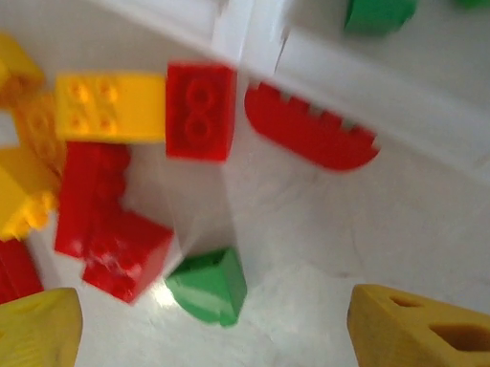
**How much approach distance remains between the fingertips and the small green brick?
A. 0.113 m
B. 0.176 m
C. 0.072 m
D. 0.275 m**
C

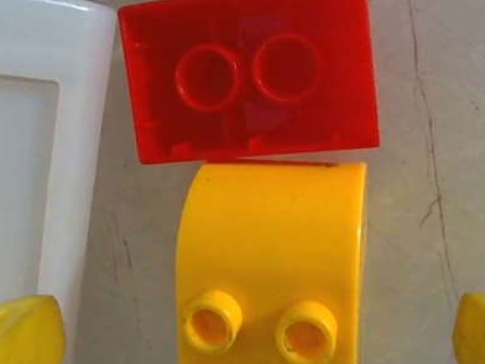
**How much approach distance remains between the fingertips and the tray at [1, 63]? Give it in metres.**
0.013 m.

